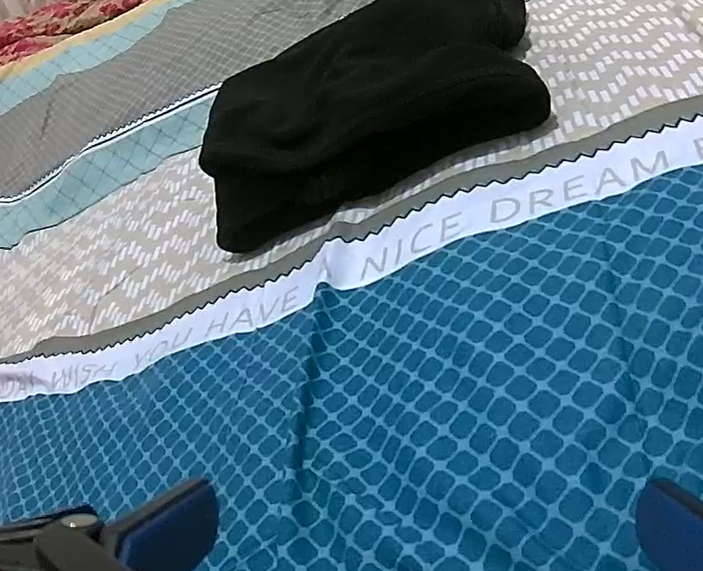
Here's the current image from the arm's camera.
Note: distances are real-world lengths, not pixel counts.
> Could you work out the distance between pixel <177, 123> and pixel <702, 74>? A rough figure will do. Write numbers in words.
Four hundred fifty-five millimetres
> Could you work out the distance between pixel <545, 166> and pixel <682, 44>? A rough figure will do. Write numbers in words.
One hundred twenty-two millimetres
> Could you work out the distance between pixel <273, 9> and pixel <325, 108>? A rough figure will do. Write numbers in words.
Three hundred twenty-five millimetres
